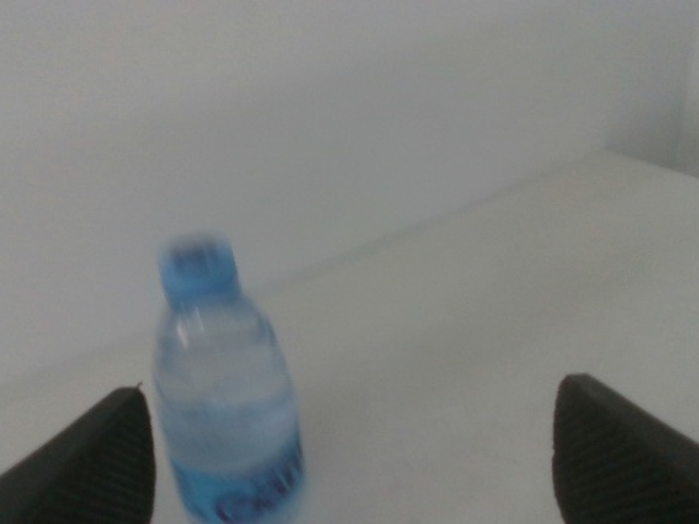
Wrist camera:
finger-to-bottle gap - 18 centimetres
